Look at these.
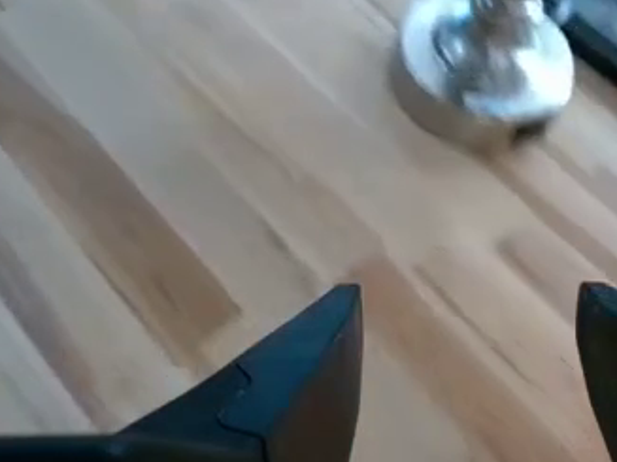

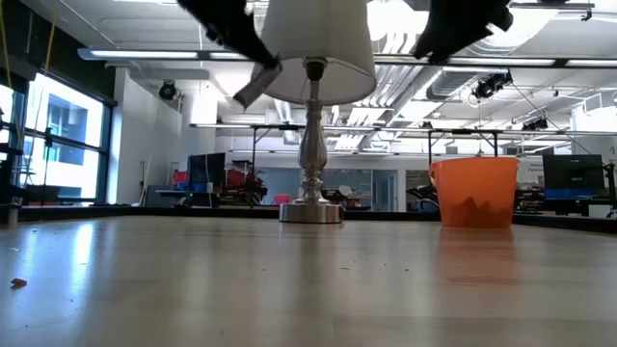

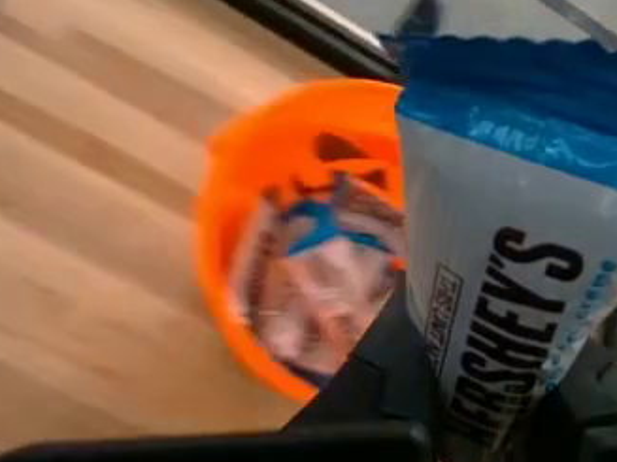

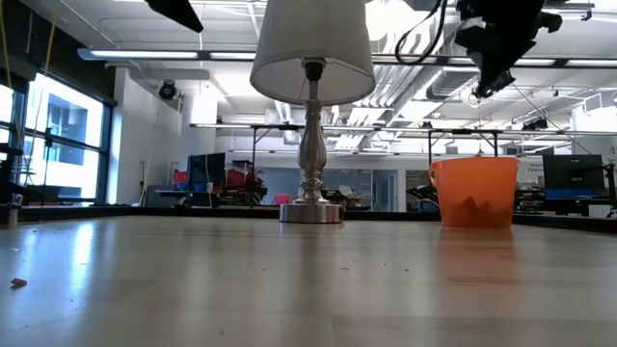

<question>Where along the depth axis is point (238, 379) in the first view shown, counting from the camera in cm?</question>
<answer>7.3</answer>
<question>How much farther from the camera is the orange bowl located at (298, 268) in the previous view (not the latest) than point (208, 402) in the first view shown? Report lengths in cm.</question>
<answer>23.1</answer>
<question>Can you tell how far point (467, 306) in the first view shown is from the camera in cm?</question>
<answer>34.8</answer>
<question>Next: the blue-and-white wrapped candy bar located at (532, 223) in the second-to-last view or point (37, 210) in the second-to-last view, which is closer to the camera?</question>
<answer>blue-and-white wrapped candy bar located at (532, 223) in the second-to-last view</answer>
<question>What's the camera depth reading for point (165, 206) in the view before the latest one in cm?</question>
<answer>35.5</answer>
